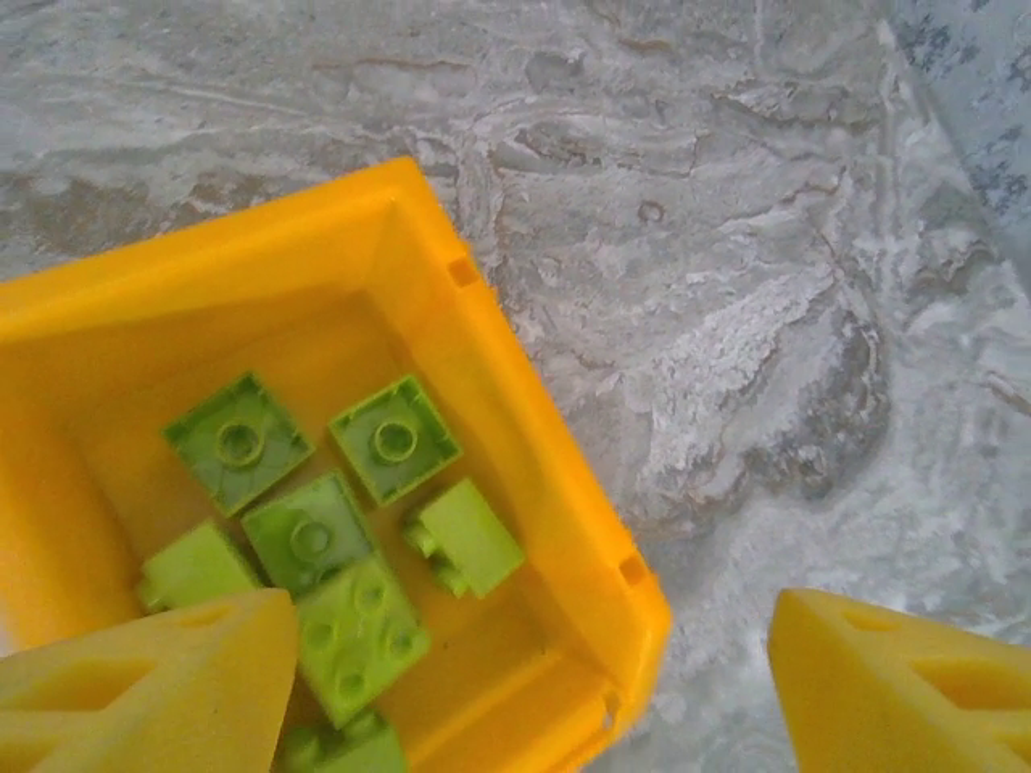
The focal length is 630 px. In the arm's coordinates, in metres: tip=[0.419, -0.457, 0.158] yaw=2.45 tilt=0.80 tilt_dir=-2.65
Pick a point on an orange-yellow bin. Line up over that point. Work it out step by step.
Orange-yellow bin: at (532, 453)
Going straight down, the gripper lands at: (405, 596)
Gap right in the image ≈ 0.025 m
Gap up in the image ≈ 0.037 m
Image right, in the arm's axes = (cos(yaw), sin(yaw)) = (cos(2.45), sin(2.45)) = (-0.770, 0.638)
Image up, in the arm's axes = (-sin(yaw), cos(yaw)) = (-0.638, -0.770)
Move = gap right · image right + gap up · image up = 0.025 · (-0.770, 0.638) + 0.037 · (-0.638, -0.770) = (-0.043, -0.013) m
Target = tip + move = (0.419, -0.457) + (-0.043, -0.013) = (0.376, -0.470) m
Distance to move = √((-0.043)² + (-0.013)²) = 0.045 m
Lined up before moving (within 0.02 m)? 0.045 ≥ 0.02, so no
